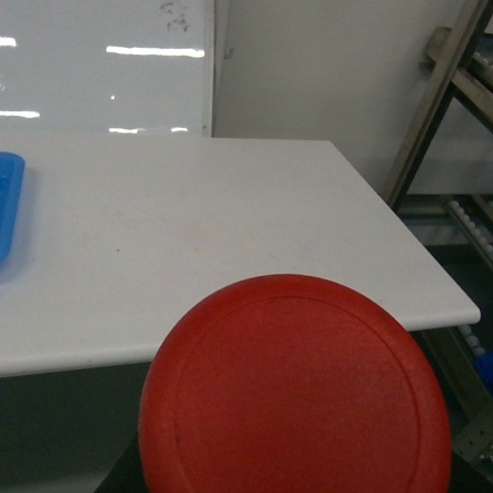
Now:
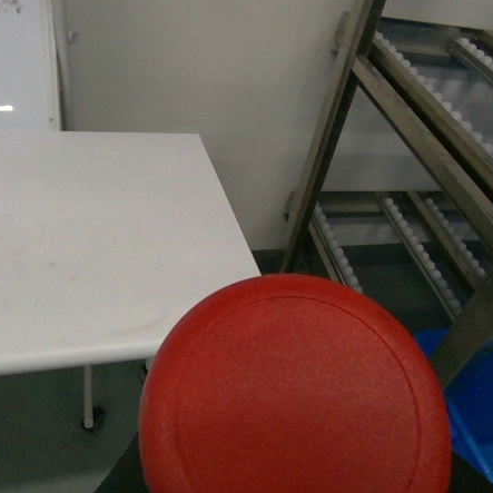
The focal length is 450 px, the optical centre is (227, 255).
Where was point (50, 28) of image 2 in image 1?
[211, 45]
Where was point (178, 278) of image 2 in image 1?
[376, 268]
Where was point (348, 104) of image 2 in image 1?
[442, 113]
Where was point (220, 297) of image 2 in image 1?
on the gripper
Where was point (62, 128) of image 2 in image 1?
[212, 134]
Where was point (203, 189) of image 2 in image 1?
[358, 191]
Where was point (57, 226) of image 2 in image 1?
[257, 223]
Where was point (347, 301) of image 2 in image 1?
on the gripper
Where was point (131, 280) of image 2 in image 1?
[340, 270]
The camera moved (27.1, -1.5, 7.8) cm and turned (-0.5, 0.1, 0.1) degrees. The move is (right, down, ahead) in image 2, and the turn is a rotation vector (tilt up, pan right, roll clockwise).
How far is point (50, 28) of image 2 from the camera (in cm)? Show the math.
In image 1: (211, 45)
Lens distortion: small
With the camera's turn undone = (211, 45) rotated by (0.5, -0.1, -0.1) degrees = (210, 40)
Disparity in x = 210 - 50 = 160 px
Pixels from centre = 210 - 227 = -17 px
Depth = (focal length × move right - pixels from centre × move ahead) / disparity = (450 × 27.1 - (-17) × 7.8) / 160 = (12195 - (-132.6)) / 160 = 12327.6 / 160 = 77.0 cm
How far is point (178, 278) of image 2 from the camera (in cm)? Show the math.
In image 1: (376, 268)
Lens distortion: small
With the camera's turn undone = (376, 268) rotated by (0.5, -0.1, -0.1) degrees = (375, 264)
Disparity in x = 375 - 178 = 197 px
Pixels from centre = 375 - 227 = 148 px
Depth = (focal length × move right - pixels from centre × move ahead) / disparity = (450 × 27.1 - 148 × 7.8) / 197 = (12195 - 1154.4) / 197 = 11040.6 / 197 = 56.0 cm
